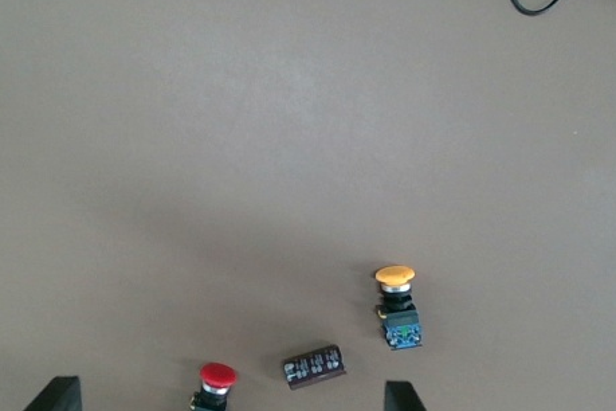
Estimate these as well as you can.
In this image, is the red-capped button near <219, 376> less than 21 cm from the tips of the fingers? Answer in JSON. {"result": false}
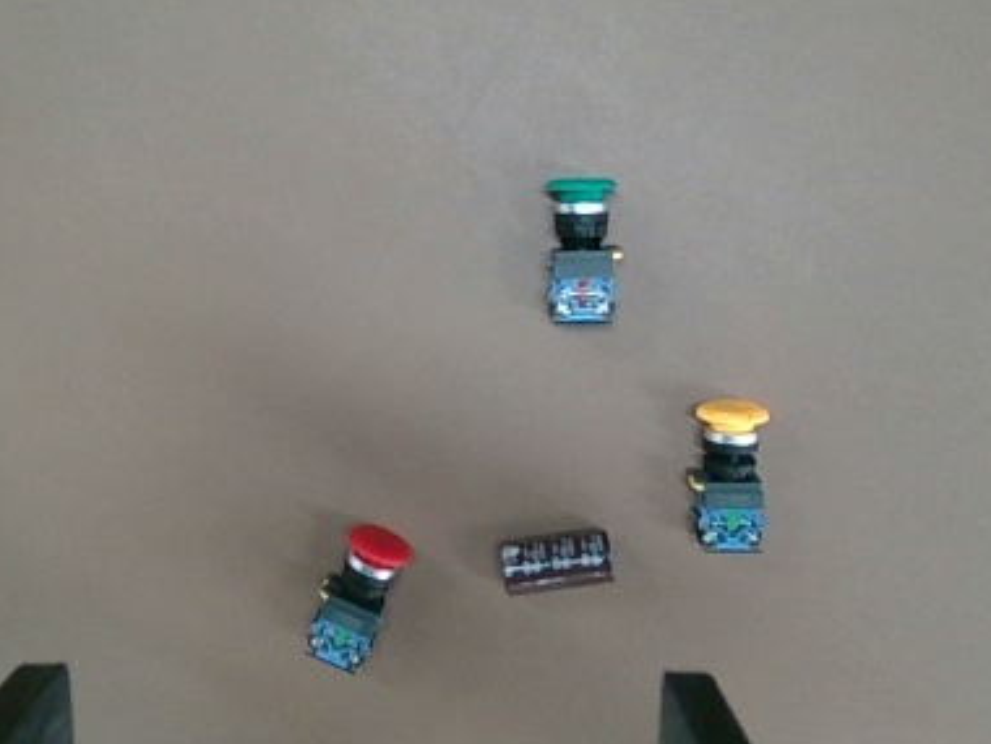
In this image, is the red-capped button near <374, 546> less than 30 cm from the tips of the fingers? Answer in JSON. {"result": false}
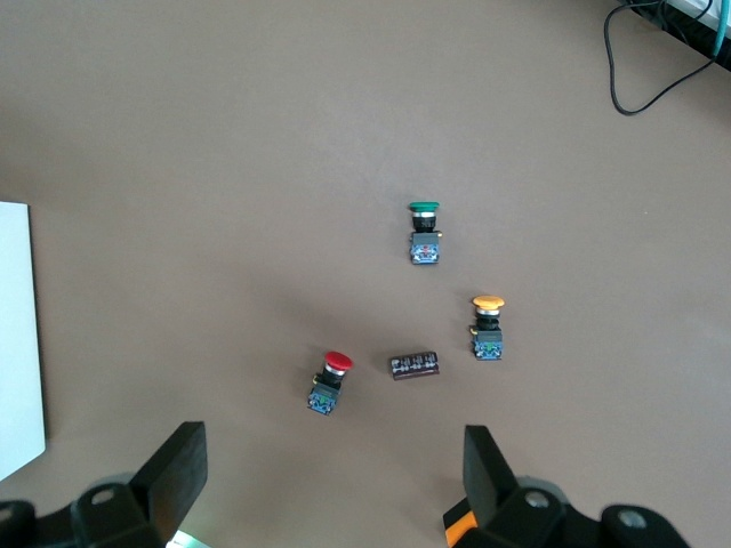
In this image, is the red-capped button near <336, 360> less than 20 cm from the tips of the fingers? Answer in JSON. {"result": false}
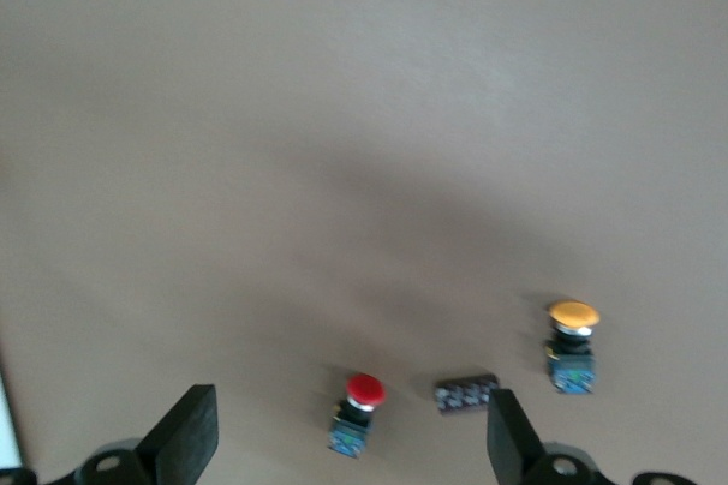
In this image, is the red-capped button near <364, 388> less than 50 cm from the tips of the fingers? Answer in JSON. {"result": true}
